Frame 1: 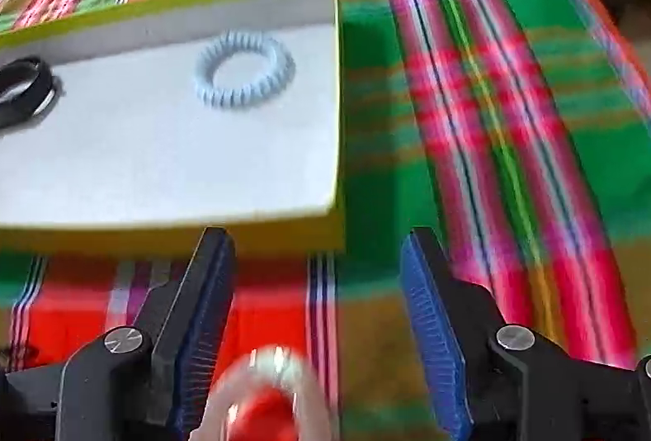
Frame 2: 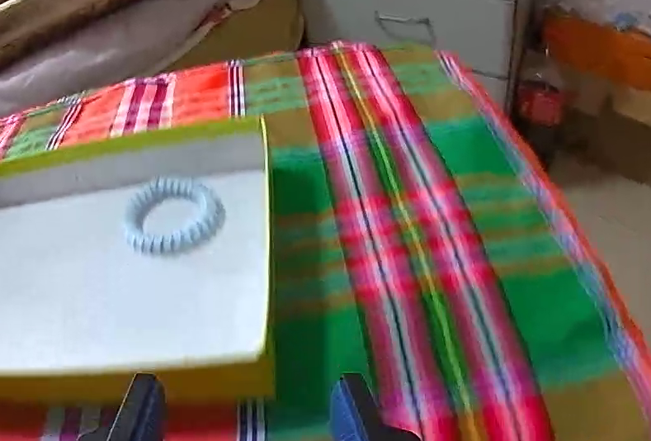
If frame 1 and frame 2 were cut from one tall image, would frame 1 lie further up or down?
down

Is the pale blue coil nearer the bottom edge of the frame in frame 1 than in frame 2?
no

